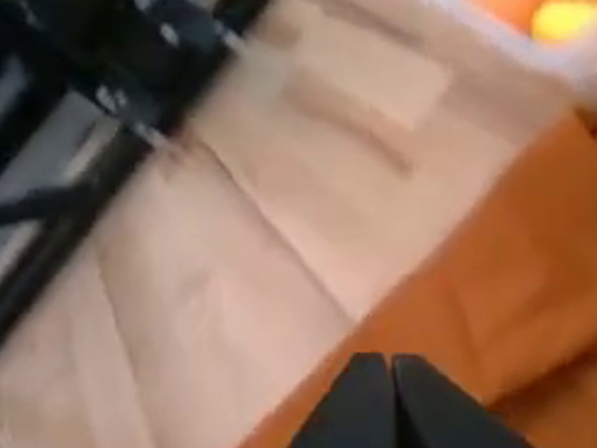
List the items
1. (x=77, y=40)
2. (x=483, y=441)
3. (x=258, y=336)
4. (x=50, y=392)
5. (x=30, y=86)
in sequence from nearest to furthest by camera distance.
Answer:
(x=483, y=441), (x=258, y=336), (x=50, y=392), (x=77, y=40), (x=30, y=86)

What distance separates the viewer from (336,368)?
1.197ft

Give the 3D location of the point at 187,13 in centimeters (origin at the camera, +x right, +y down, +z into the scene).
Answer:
(-9.9, -18.8, 71.9)

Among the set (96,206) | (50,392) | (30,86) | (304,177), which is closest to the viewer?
(304,177)

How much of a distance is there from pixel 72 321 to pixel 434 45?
37.0 cm

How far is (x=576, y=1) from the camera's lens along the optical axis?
0.358 m

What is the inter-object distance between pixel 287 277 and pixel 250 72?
25.6 centimetres

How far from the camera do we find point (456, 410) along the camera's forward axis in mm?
86

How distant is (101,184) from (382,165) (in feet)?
1.185

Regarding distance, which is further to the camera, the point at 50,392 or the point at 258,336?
the point at 50,392

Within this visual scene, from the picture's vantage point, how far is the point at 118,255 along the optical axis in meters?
0.653

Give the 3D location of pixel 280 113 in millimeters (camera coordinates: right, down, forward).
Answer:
(-13, -79, 576)

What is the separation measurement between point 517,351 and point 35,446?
0.415m

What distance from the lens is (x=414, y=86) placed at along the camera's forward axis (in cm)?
46.6

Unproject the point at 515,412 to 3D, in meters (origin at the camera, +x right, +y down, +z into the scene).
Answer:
(0.080, 0.070, 0.287)

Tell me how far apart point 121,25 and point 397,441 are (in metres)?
0.645

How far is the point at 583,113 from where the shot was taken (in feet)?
1.063

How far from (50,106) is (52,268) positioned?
0.412 metres

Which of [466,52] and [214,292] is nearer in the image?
[466,52]

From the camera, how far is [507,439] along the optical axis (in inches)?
3.08

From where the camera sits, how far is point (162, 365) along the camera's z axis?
1.663 feet

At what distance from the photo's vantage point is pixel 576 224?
302 mm

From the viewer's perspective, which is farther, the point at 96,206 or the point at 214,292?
the point at 96,206
